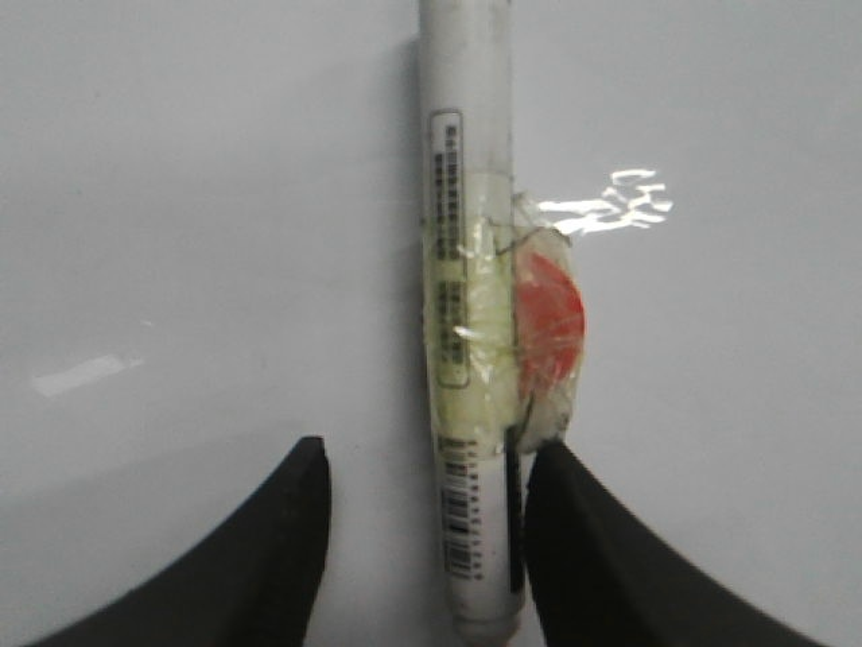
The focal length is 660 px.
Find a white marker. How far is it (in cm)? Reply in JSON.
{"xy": [465, 33], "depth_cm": 10.2}
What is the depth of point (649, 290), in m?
0.137
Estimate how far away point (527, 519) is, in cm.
11.1
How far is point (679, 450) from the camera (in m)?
0.141
